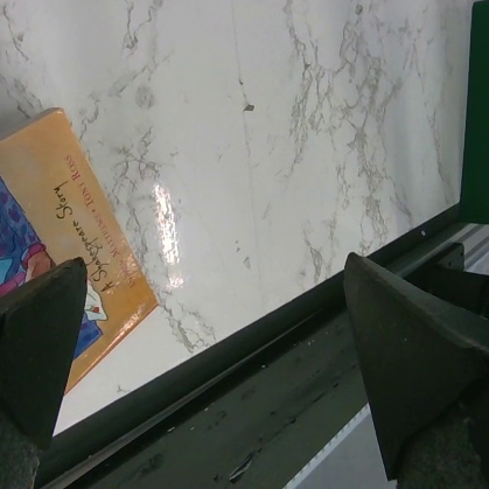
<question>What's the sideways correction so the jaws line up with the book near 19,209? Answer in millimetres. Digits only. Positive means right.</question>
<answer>-86</answer>
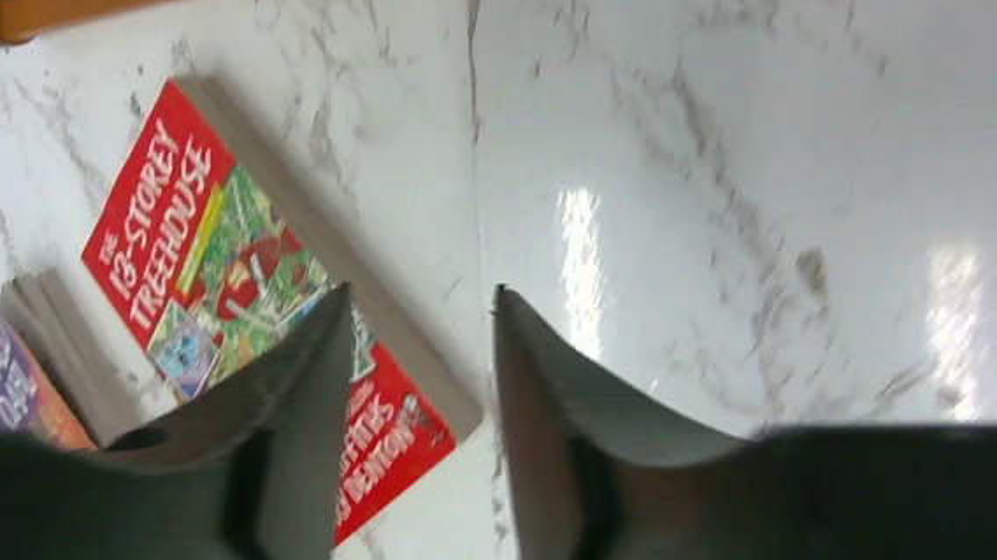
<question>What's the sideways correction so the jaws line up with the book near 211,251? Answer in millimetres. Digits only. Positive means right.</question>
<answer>-96</answer>
